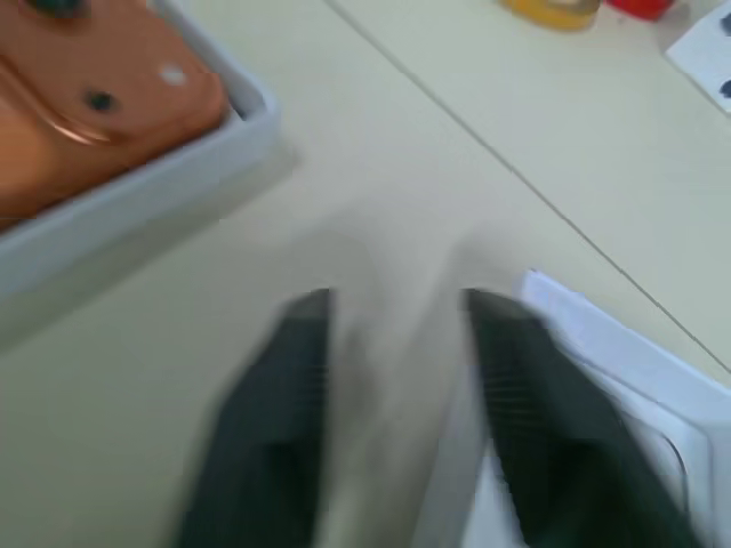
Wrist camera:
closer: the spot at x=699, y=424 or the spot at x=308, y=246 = The spot at x=308, y=246
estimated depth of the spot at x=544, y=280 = 128 mm
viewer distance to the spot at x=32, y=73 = 107 mm
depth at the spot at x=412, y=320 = 135 mm
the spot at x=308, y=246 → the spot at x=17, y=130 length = 76 mm
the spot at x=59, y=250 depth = 103 mm
